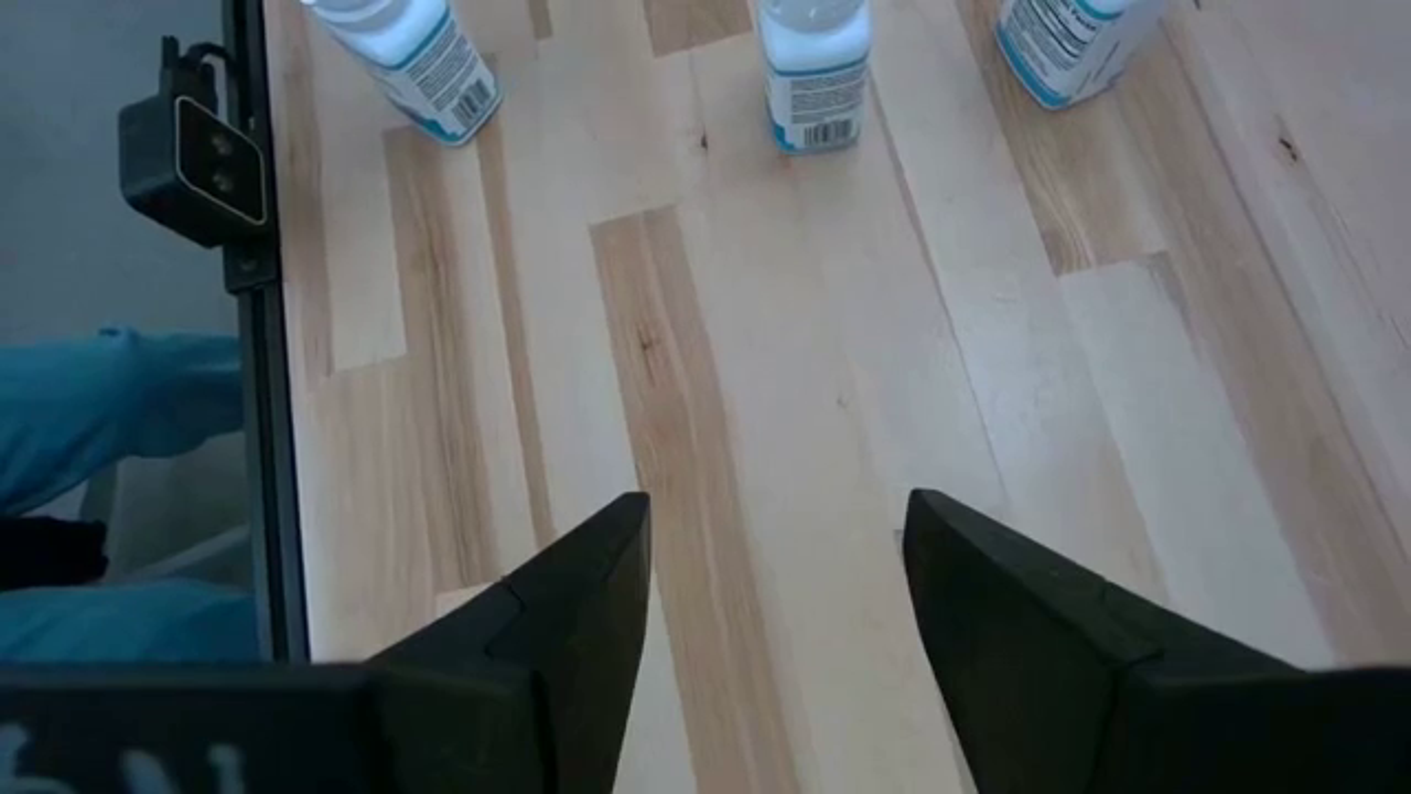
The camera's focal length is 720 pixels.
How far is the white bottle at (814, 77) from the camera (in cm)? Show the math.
Physical size ≈ 3.5 cm
Edge pixels: (768, 77), (865, 77)
Size in pixels = 865 - 768 = 97 px
Distance = focal length · physical size / size in pixels = 720 · 3.5 / 97 = 26.0 cm
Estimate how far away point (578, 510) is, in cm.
27.8
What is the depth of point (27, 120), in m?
1.273
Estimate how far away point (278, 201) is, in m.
0.329
